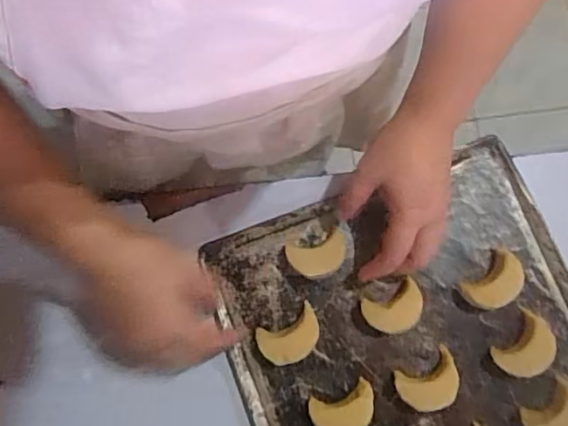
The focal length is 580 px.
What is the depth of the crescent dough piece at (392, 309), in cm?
55.0
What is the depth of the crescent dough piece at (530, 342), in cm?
54.1
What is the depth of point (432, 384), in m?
0.53
